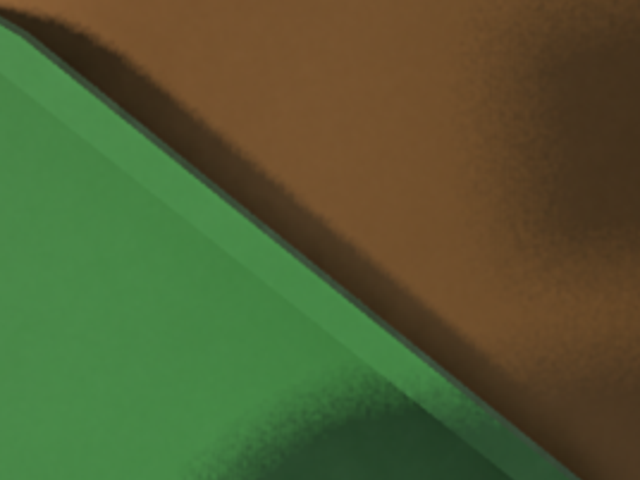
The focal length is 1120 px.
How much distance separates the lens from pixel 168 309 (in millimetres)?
143

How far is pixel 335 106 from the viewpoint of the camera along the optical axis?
146 millimetres

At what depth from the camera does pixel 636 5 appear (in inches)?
5.97

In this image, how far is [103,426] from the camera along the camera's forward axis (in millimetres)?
145

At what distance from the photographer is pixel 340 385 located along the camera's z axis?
151 millimetres

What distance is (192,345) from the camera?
145 millimetres

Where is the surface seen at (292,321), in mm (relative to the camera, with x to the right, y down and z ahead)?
(-4, 11, 147)

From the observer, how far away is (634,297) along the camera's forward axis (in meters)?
0.160

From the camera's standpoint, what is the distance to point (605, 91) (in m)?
0.153

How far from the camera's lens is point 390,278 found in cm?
15.2

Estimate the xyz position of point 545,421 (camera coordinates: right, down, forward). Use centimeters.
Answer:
(3.1, 2.6, 16.2)
